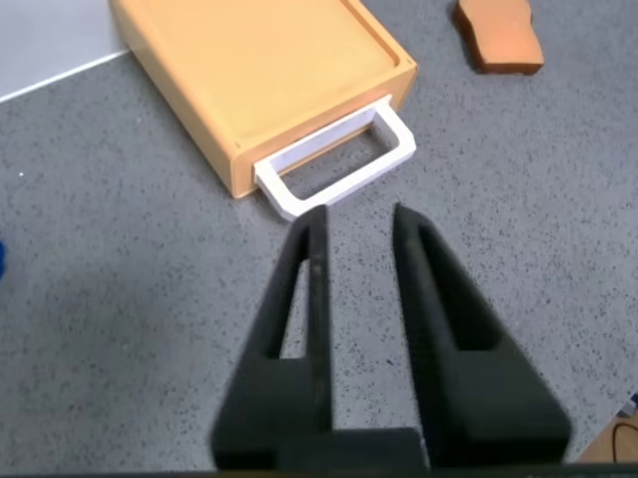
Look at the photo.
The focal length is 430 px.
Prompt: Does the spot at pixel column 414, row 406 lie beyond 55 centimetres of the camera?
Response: no

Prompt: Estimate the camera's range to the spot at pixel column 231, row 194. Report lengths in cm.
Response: 39.7

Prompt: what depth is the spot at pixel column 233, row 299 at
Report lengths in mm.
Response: 363

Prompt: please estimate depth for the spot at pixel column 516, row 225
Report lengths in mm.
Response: 429

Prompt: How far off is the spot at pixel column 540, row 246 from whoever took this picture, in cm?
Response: 42.5

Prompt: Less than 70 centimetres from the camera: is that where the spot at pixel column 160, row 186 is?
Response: yes

